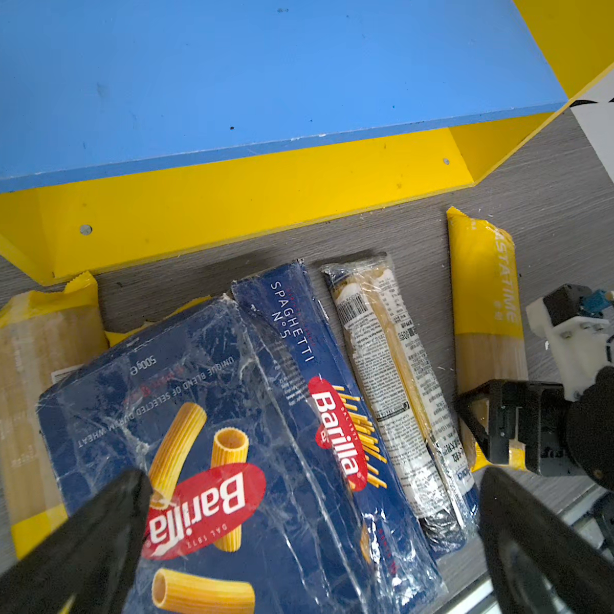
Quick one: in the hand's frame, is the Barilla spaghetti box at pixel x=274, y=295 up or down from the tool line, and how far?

Down by 1.7 in

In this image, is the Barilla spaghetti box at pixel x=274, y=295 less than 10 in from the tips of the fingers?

Yes

